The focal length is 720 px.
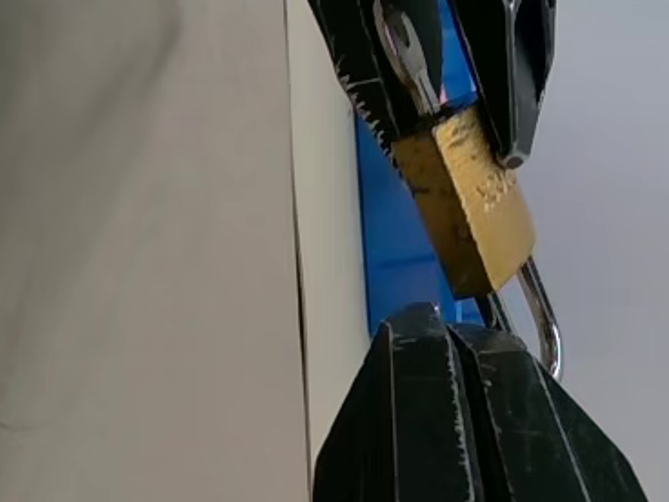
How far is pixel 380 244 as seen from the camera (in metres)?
0.47

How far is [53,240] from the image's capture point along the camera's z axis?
7.39 inches

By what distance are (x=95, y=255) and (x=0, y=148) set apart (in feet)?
0.12

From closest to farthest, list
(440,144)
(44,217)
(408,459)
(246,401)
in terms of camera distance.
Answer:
1. (408,459)
2. (440,144)
3. (44,217)
4. (246,401)

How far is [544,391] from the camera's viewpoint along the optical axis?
0.07 meters

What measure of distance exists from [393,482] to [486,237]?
0.179ft

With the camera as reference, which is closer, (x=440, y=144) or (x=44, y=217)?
(x=440, y=144)

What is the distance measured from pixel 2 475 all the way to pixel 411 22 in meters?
0.12

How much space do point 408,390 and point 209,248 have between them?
8.00 inches

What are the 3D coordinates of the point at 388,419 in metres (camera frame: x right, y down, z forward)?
(0.005, 0.016, 0.067)

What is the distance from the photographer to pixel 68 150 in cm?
20.0

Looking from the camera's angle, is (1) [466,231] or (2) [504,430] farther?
(1) [466,231]

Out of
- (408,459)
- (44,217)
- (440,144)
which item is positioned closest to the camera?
(408,459)

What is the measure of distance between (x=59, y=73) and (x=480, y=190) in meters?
0.14

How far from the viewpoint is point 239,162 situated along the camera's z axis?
1.000 feet

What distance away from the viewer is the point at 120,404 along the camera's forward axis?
0.20 metres

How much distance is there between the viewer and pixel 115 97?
22.5 cm

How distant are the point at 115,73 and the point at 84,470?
0.385 feet

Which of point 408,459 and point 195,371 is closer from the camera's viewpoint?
point 408,459

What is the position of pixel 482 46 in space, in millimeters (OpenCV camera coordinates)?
(22, -30, 105)

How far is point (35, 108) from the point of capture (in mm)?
190

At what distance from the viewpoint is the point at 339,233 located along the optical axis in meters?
0.44

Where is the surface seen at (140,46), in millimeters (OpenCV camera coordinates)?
(-62, -66, 245)
